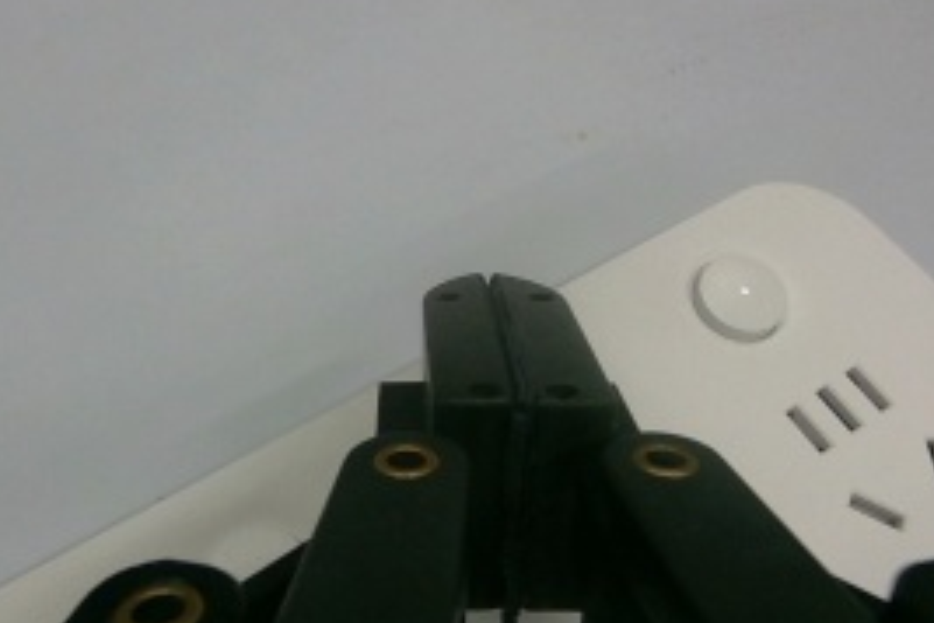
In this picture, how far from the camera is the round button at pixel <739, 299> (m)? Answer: 0.124 m.
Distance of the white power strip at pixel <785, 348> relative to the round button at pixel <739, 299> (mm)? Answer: 11 mm.
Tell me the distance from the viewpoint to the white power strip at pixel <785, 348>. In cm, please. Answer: 12.2 cm.
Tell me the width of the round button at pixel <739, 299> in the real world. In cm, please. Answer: 1.6 cm.
